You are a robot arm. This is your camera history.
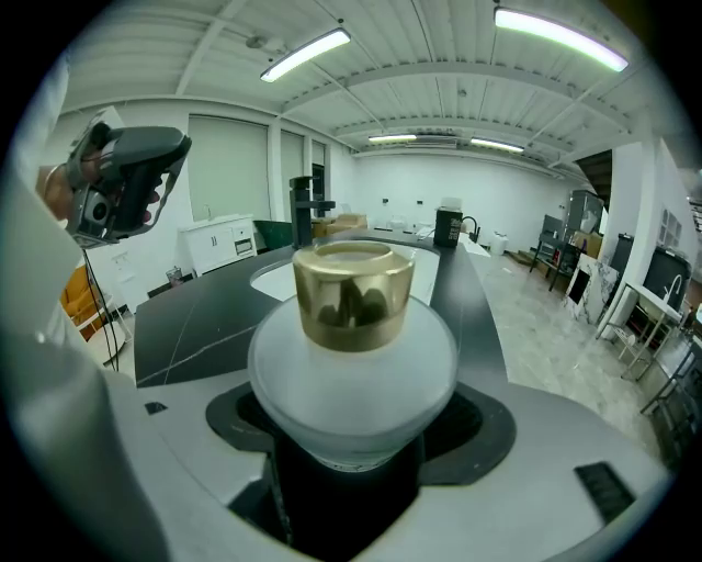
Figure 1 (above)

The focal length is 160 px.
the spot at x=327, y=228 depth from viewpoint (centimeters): 364
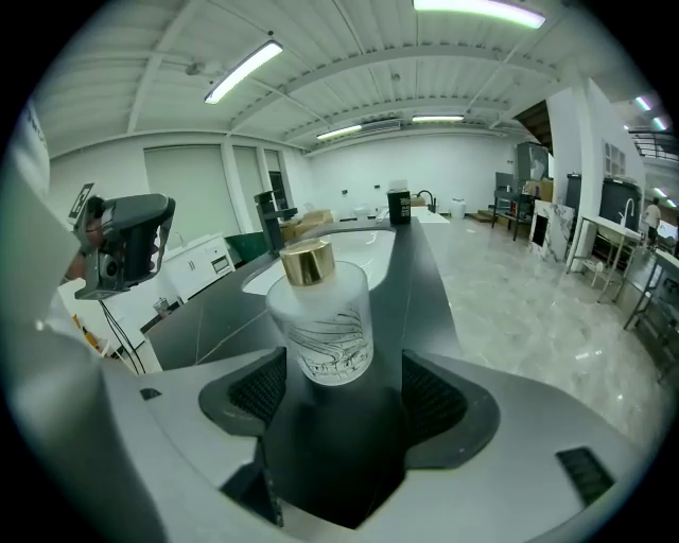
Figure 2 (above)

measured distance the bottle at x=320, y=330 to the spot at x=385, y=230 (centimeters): 53
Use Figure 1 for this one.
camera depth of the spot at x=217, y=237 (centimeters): 197
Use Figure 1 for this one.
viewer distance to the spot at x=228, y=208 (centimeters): 251
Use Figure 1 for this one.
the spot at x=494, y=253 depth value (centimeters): 375
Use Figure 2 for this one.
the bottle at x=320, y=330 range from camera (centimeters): 9
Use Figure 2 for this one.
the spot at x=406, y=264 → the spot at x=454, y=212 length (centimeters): 518
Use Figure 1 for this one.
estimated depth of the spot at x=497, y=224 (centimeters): 377
